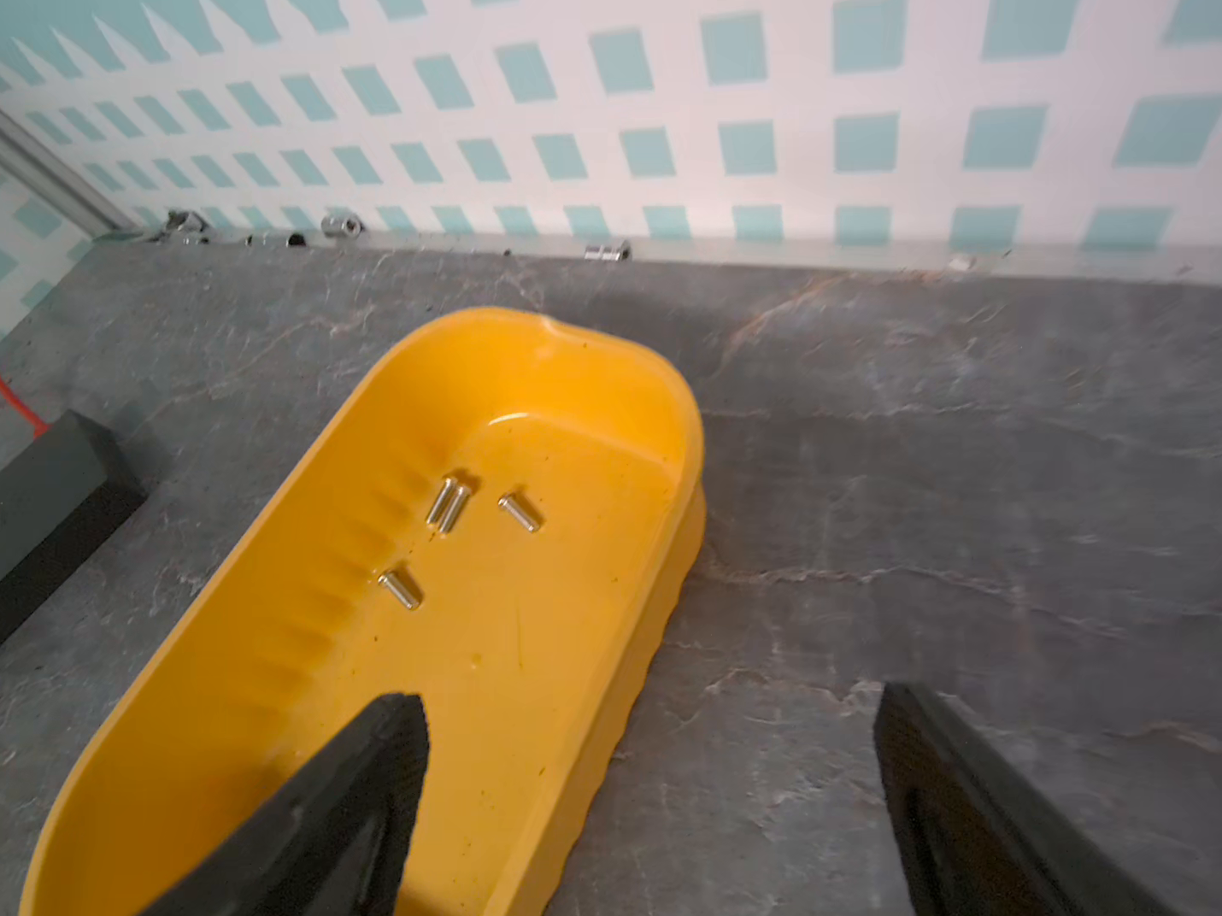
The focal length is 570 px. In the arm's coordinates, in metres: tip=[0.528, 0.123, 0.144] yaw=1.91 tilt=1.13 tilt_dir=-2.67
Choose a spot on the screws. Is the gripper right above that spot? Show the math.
Screws: pixel (453, 509)
Where the gripper would land: (750, 808)
Error right in the image ~ -0.137 m
Error up in the image ~ 0.118 m
Image right, in the arm's axes = (cos(yaw), sin(yaw)) = (cos(1.91), sin(1.91)) = (-0.333, 0.943)
Image up, in the arm's axes = (-sin(yaw), cos(yaw)) = (-0.943, -0.333)
Move = error right * image right + error up * image up = -0.137 * (-0.333, 0.943) + 0.118 * (-0.943, -0.333) = (-0.066, -0.168) m
Goal = tip + move = (0.528, 0.123) + (-0.066, -0.168) = (0.462, -0.045) m
Length of the move = sqrt((-0.066)**2 + (-0.168)**2) = 0.180 m
Lined up (within 0.02 m)? 0.180 >= 0.02, so no
